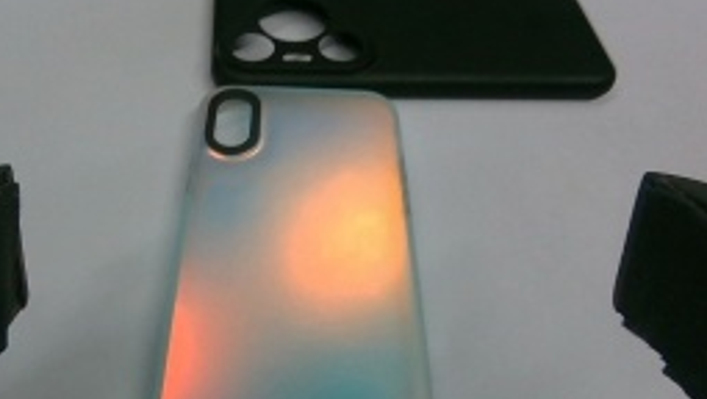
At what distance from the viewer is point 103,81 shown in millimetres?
228

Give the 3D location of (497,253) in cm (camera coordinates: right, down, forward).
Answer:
(4.7, 1.8, 21.0)

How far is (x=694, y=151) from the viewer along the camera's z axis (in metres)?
0.25

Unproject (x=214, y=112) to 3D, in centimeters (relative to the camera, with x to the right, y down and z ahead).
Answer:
(-5.0, -3.2, 21.3)

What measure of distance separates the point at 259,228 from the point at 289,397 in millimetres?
53

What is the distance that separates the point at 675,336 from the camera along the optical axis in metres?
0.09

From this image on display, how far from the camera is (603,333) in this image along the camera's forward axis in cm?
19.9

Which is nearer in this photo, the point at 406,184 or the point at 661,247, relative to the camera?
the point at 661,247

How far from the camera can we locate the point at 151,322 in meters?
0.18

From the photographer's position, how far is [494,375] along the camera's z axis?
0.19 m

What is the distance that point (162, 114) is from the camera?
222mm

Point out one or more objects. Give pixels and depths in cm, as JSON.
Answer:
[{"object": "black phone case", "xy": [425, 31], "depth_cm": 25.6}, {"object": "iridescent phone case", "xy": [295, 322], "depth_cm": 17.5}]

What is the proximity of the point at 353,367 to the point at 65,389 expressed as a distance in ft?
0.27

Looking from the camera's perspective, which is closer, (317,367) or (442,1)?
(317,367)

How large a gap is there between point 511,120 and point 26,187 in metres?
0.18

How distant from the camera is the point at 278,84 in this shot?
23.1 cm

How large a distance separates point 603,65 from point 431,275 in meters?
0.12

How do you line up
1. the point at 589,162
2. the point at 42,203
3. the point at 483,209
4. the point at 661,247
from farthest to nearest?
the point at 589,162, the point at 483,209, the point at 42,203, the point at 661,247
